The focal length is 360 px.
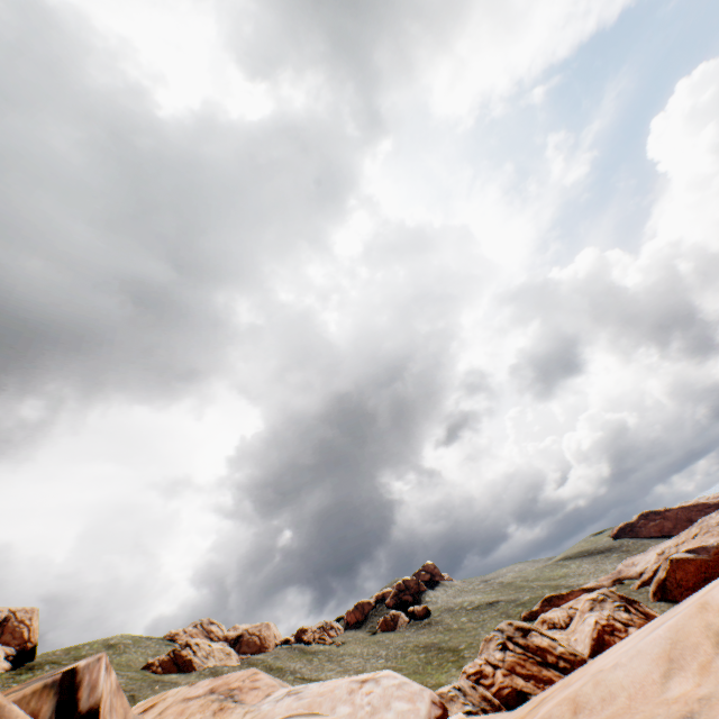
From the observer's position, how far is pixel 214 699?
1897 centimetres

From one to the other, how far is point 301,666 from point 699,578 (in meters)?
67.9

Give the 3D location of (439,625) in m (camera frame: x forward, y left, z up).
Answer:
(76.62, -17.12, -56.63)

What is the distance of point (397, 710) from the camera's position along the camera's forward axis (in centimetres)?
1574

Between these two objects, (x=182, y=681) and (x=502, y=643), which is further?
(x=182, y=681)

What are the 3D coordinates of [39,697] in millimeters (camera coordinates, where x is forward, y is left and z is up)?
(8039, 7147, -7549)

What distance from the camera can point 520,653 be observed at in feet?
145

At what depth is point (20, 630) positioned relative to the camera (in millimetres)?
72875

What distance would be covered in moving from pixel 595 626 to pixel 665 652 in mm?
59747

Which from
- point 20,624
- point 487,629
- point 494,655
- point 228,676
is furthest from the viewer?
point 20,624

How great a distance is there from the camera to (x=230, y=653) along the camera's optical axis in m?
74.9

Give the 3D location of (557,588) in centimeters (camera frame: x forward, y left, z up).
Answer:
(7781, -4292, -4948)

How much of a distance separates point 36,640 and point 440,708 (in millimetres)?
101069

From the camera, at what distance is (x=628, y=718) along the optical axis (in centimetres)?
239

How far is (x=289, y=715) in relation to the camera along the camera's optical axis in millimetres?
8078

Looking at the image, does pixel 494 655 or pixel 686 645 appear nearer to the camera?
pixel 686 645

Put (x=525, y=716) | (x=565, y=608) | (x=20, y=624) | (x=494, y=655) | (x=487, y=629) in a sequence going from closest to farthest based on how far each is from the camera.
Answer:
(x=525, y=716) → (x=494, y=655) → (x=565, y=608) → (x=487, y=629) → (x=20, y=624)

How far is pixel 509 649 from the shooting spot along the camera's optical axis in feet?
147

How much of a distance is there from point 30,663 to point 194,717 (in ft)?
288

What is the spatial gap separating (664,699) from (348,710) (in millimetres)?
19502

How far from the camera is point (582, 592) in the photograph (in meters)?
67.7

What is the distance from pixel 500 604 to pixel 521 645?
38.4 metres

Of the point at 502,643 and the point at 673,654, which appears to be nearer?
the point at 673,654
